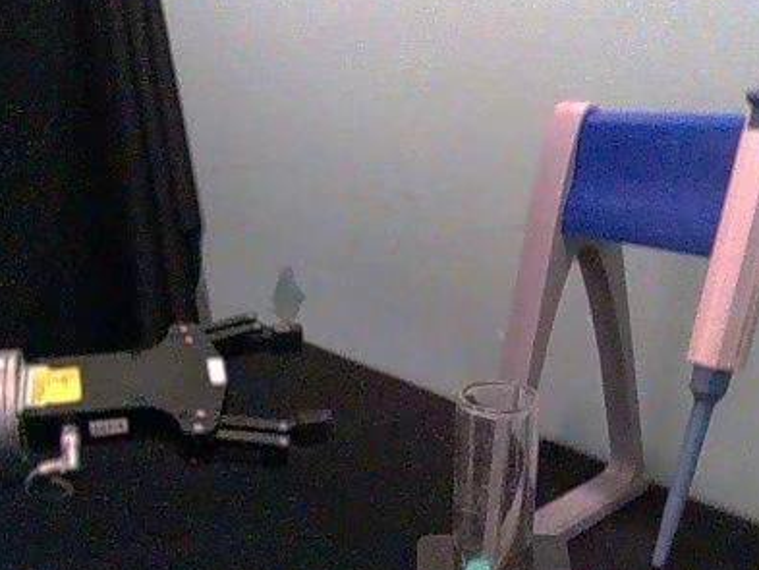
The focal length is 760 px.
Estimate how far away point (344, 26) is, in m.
0.710
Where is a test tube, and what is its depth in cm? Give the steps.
Pixel: (497, 422)
Edges: (454, 546), (532, 546)
Size in pixels = 532 - 454 = 78 px
True size ≈ 1.5 cm
Depth = focal length * true size / size in pixels = 760 * 1.5 / 78 = 14.6 cm
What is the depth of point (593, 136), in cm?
41.1
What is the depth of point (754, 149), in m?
0.311
